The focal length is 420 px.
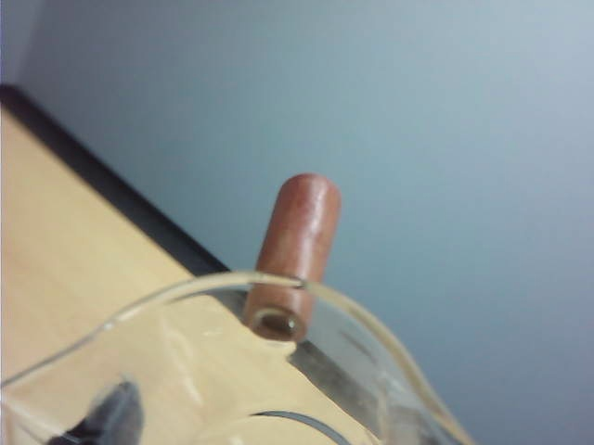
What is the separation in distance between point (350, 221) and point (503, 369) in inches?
13.88

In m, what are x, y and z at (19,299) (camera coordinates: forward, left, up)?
(0.457, 0.305, -0.085)

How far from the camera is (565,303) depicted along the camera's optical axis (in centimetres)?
64.1

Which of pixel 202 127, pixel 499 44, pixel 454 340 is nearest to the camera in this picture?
pixel 499 44

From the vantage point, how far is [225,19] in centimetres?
71.1

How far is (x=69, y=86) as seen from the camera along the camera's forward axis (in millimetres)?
841

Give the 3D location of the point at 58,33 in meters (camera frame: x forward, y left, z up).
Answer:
(0.810, 0.466, 0.359)

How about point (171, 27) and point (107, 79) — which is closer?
point (171, 27)

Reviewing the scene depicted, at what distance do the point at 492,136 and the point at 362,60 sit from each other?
8.92 inches

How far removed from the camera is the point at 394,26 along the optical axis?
0.629 m

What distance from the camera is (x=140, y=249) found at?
2.072 ft

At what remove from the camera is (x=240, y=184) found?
2.557ft

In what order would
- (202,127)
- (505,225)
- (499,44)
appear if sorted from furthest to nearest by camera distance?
(202,127), (505,225), (499,44)

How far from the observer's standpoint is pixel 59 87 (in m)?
0.849

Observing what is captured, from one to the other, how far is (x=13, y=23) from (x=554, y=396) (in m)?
1.146

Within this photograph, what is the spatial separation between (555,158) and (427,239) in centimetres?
21.3

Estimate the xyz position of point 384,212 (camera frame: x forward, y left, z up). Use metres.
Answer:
(0.699, -0.137, 0.014)

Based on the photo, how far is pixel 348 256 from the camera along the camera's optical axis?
740mm

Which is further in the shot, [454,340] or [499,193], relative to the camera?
[454,340]

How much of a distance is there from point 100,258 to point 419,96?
0.515 metres

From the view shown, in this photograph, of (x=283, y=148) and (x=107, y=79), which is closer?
(x=283, y=148)

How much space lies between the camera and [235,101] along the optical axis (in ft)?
2.429

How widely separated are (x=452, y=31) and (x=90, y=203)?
0.595 m
